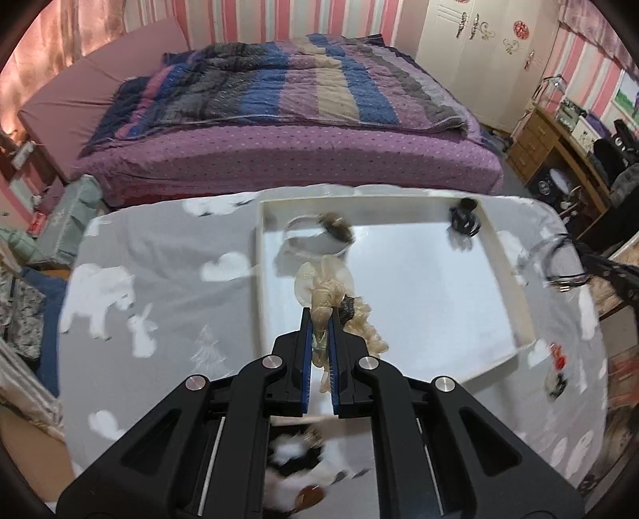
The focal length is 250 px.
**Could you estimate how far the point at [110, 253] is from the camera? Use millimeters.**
approx. 264 mm

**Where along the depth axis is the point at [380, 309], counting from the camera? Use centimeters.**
approx. 26.3 cm

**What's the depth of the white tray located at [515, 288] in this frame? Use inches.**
approx. 10.2 in

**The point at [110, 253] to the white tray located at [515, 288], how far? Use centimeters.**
approx. 57.8 cm

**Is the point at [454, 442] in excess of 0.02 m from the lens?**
yes

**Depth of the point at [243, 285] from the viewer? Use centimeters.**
approx. 26.3 cm

